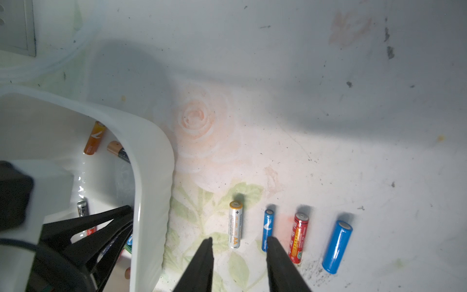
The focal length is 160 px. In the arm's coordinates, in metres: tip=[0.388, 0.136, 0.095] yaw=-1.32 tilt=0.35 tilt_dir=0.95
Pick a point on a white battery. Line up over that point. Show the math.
White battery: pixel (236, 212)
Going straight down, the gripper lands at: (253, 184)
Error right in the picture ≈ -0.016 m
Error up in the picture ≈ -0.025 m
Picture right, in the arm's axes = (cos(yaw), sin(yaw)) = (cos(-1.32), sin(-1.32)) = (0.248, -0.969)
Picture up, in the arm's axes = (-sin(yaw), cos(yaw)) = (0.969, 0.248)
Move = error right × picture right + error up × picture up = -0.016 × (0.248, -0.969) + (-0.025) × (0.969, 0.248) = (-0.028, 0.009) m
Goal = tip + move = (0.388, 0.136) + (-0.028, 0.009) = (0.360, 0.145) m
Length of the move = √((-0.028)² + 0.009²) = 0.029 m
Already lined up (within 0.02 m)? 0.029 ≥ 0.02, so no
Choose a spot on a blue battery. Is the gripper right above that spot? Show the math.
Blue battery: pixel (343, 229)
Going straight down, the gripper lands at: (253, 184)
Error right in the picture ≈ 0.085 m
Error up in the picture ≈ -0.029 m
Picture right, in the arm's axes = (cos(yaw), sin(yaw)) = (cos(-1.32), sin(-1.32)) = (0.248, -0.969)
Picture up, in the arm's axes = (-sin(yaw), cos(yaw)) = (0.969, 0.248)
Move = error right × picture right + error up × picture up = 0.085 × (0.248, -0.969) + (-0.029) × (0.969, 0.248) = (-0.007, -0.090) m
Goal = tip + move = (0.388, 0.136) + (-0.007, -0.090) = (0.381, 0.046) m
Length of the move = √((-0.007)² + (-0.090)²) = 0.090 m
Lined up (within 0.02 m)? 0.090 ≥ 0.02, so no
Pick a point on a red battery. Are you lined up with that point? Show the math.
Red battery: pixel (300, 223)
Going straight down, the gripper lands at: (253, 184)
Error right in the picture ≈ 0.048 m
Error up in the picture ≈ -0.029 m
Picture right, in the arm's axes = (cos(yaw), sin(yaw)) = (cos(-1.32), sin(-1.32)) = (0.248, -0.969)
Picture up, in the arm's axes = (-sin(yaw), cos(yaw)) = (0.969, 0.248)
Move = error right × picture right + error up × picture up = 0.048 × (0.248, -0.969) + (-0.029) × (0.969, 0.248) = (-0.016, -0.054) m
Goal = tip + move = (0.388, 0.136) + (-0.016, -0.054) = (0.372, 0.082) m
Length of the move = √((-0.016)² + (-0.054)²) = 0.056 m
Lined up (within 0.02 m)? 0.056 ≥ 0.02, so no
